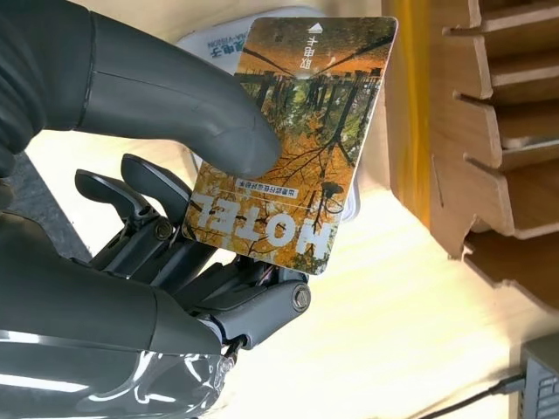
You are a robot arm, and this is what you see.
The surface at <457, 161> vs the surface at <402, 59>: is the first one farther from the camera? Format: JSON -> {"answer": false}
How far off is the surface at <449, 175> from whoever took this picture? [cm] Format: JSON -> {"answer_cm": 18.1}
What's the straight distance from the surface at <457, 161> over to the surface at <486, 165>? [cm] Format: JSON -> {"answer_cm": 1.8}
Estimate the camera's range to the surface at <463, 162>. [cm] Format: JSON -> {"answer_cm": 16.7}
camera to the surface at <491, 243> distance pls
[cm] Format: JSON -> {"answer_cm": 18.6}
